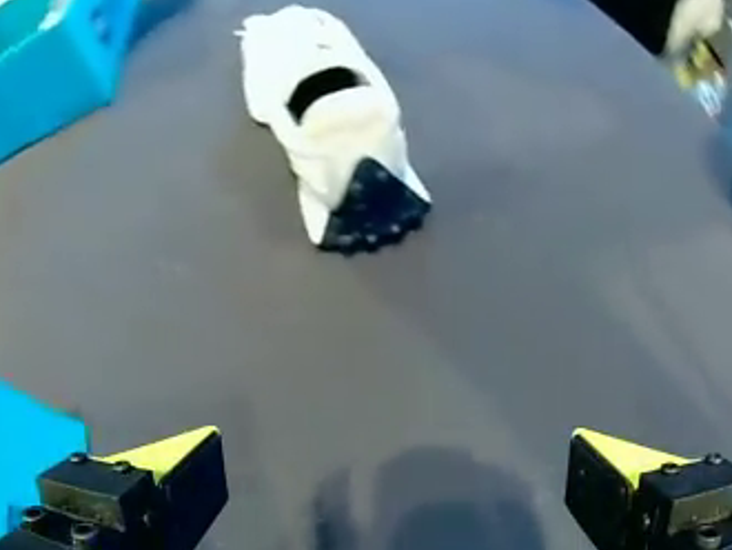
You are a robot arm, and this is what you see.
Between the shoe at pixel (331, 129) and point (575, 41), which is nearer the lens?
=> shoe at pixel (331, 129)
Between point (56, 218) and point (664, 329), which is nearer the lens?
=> point (664, 329)
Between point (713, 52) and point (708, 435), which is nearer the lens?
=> point (708, 435)
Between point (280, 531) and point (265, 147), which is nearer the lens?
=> point (280, 531)
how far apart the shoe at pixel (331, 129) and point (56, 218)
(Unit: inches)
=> 13.8
